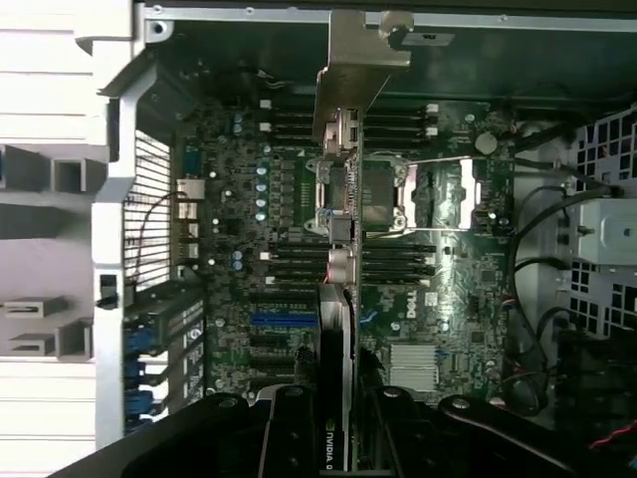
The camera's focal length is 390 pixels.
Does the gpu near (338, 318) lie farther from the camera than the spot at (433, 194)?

no

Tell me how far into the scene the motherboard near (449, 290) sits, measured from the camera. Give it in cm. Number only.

36.6

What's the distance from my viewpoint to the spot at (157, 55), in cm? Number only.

22.5

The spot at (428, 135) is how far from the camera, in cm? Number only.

34.7

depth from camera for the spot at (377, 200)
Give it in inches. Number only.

14.2

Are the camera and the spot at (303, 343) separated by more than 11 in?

yes

